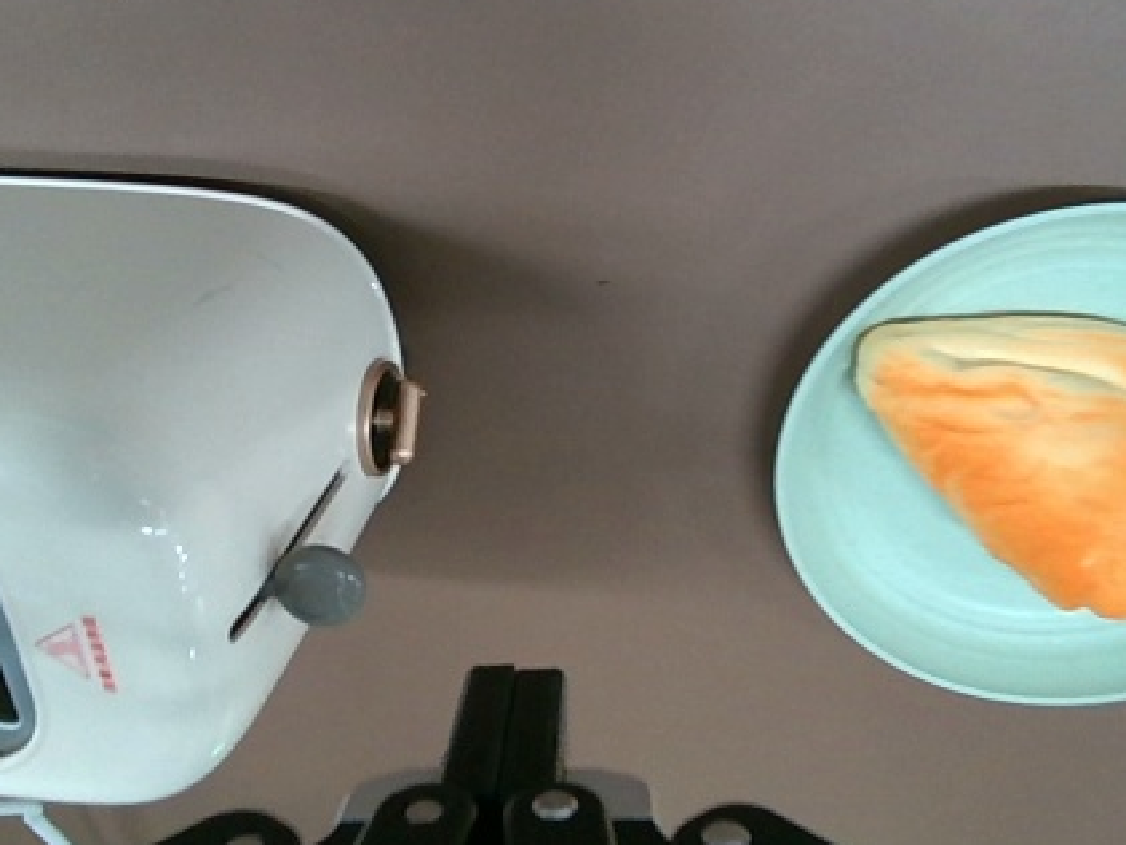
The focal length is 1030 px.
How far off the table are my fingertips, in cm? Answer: around 22.1 cm
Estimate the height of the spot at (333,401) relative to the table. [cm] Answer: around 6.7 cm
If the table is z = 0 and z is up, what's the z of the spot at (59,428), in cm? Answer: around 14.6 cm
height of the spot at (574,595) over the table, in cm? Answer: around 0.0 cm
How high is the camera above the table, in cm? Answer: around 33.2 cm
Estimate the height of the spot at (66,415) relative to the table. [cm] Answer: around 14.2 cm
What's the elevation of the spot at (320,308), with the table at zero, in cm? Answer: around 5.0 cm
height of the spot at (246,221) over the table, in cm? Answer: around 2.7 cm
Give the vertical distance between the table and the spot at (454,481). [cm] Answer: around 0.0 cm
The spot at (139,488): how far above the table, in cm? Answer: around 14.8 cm
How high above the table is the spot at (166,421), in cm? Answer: around 12.9 cm
